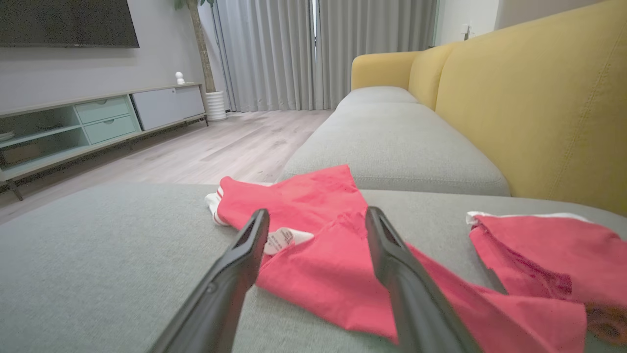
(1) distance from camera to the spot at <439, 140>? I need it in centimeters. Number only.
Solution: 69.6
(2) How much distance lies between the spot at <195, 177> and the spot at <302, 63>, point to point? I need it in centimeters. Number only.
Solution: 261.8
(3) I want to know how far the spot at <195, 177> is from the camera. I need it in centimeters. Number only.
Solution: 150.9
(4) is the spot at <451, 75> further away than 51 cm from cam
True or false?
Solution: true
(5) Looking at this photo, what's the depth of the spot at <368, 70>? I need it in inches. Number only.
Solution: 98.8
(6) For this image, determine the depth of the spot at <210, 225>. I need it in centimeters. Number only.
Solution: 33.0
